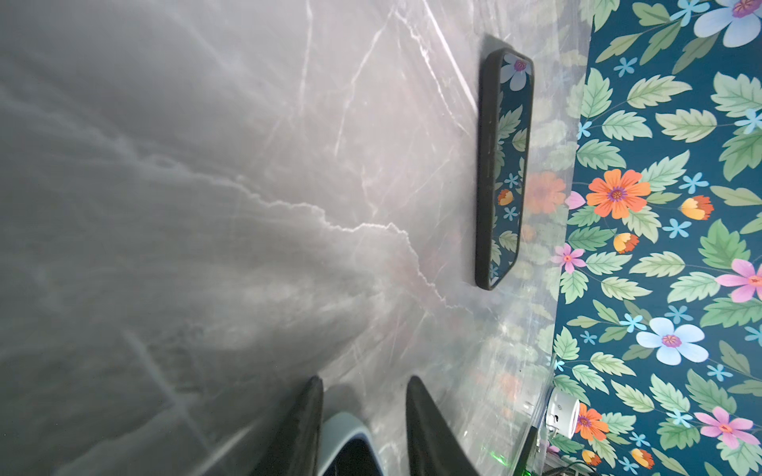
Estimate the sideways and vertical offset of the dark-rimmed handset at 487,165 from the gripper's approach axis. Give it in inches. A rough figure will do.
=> Right: 3 in, up: 2 in.
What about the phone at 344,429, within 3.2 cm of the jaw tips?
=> Yes.
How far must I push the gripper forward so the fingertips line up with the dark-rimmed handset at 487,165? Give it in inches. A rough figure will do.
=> 4 in.
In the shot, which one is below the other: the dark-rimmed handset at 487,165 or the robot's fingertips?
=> The robot's fingertips.
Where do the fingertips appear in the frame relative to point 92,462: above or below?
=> Above.
